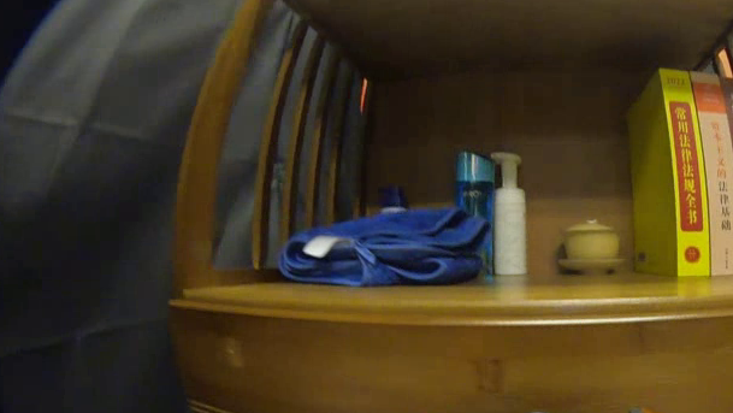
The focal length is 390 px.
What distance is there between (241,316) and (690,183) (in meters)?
0.45

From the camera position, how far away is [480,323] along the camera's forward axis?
197 mm

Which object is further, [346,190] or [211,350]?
[346,190]

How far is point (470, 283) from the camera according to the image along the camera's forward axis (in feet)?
1.21

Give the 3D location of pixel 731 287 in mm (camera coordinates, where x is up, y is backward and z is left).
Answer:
(-57, -177, -243)

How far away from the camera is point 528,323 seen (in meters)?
0.19

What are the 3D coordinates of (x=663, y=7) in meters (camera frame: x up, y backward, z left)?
(0.323, -0.343, -0.328)

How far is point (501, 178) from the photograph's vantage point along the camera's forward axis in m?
0.54

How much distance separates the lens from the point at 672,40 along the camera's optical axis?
403 millimetres

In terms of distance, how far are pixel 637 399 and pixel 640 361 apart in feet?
0.09

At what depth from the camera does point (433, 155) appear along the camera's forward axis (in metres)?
0.63

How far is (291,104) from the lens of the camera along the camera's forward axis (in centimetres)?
49.6

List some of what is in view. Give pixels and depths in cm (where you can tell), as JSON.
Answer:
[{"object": "blue bottle", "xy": [474, 190], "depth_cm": 51.8}, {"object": "folded blue cloth", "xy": [386, 247], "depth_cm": 33.4}, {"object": "small lidded cup", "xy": [590, 243], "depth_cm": 43.3}, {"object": "countertop", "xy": [548, 295]}, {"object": "white pump bottle", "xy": [509, 222], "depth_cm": 51.5}]

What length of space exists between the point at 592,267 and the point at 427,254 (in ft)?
0.82

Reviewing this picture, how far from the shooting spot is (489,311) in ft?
0.66

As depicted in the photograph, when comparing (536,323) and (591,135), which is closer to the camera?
(536,323)

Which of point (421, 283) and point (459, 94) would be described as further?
point (459, 94)

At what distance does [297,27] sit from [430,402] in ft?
1.68
